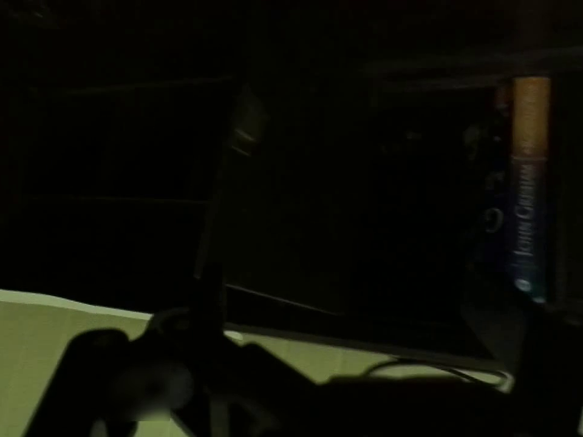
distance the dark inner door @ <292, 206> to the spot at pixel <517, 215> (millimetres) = 179
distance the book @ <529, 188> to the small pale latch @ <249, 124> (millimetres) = 230
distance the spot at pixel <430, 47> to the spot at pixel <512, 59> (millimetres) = 66
